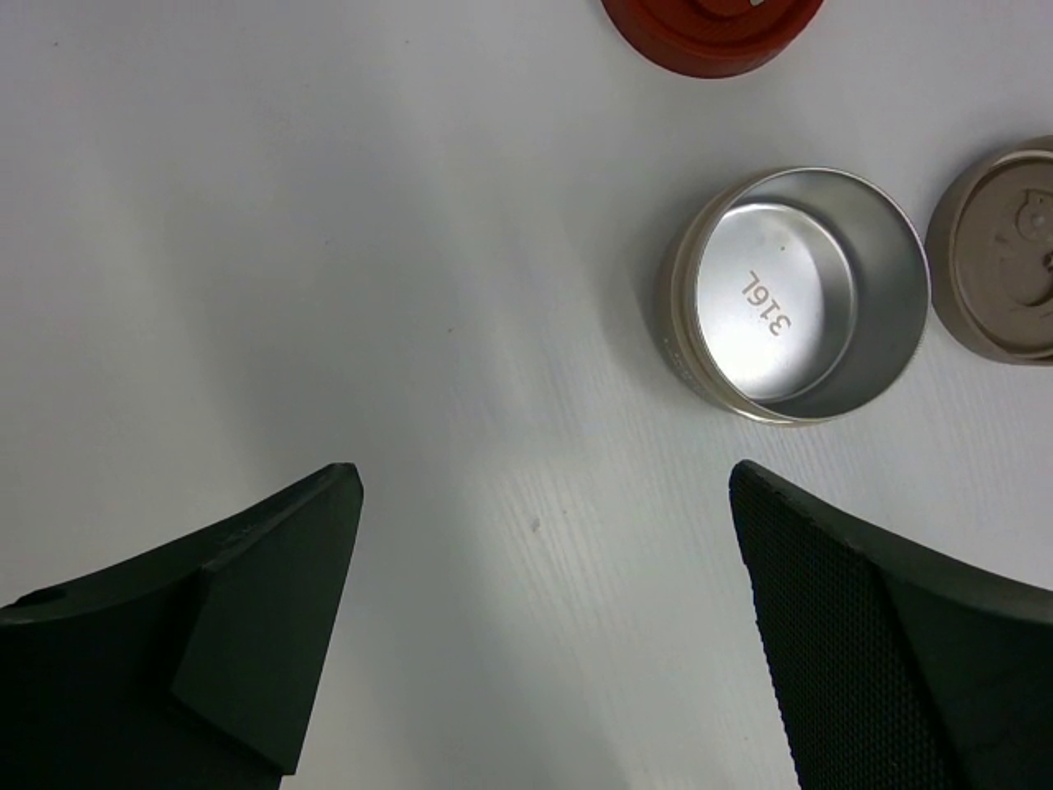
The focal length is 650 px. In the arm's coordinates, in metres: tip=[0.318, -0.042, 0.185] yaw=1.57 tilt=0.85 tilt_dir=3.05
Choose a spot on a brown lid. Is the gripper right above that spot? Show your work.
Brown lid: pixel (989, 242)
Going straight down, the gripper lands at: (507, 428)
Gap right in the image ≈ 0.251 m
Gap up in the image ≈ 0.095 m
Image right, in the arm's axes = (cos(yaw), sin(yaw)) = (cos(1.57), sin(1.57)) = (0.001, 1.000)
Image up, in the arm's axes = (-sin(yaw), cos(yaw)) = (-1.000, 0.001)
Move = gap right · image right + gap up · image up = 0.251 · (0.001, 1.000) + 0.095 · (-1.000, 0.001) = (-0.095, 0.251) m
Goal = tip + move = (0.318, -0.042) + (-0.095, 0.251) = (0.223, 0.209) m
Distance to move = √((-0.095)² + 0.251²) = 0.268 m
Lined up (within 0.02 m)? 0.268 ≥ 0.02, so no
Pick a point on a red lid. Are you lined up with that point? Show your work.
Red lid: pixel (693, 37)
Going straight down, the gripper lands at: (507, 428)
Gap right in the image ≈ 0.087 m
Gap up in the image ≈ 0.185 m
Image right, in the arm's axes = (cos(yaw), sin(yaw)) = (cos(1.57), sin(1.57)) = (0.001, 1.000)
Image up, in the arm's axes = (-sin(yaw), cos(yaw)) = (-1.000, 0.001)
Move = gap right · image right + gap up · image up = 0.087 · (0.001, 1.000) + 0.185 · (-1.000, 0.001) = (-0.185, 0.087) m
Goal = tip + move = (0.318, -0.042) + (-0.185, 0.087) = (0.133, 0.045) m
Distance to move = √((-0.185)² + 0.087²) = 0.204 m
Lined up (within 0.02 m)? 0.204 ≥ 0.02, so no
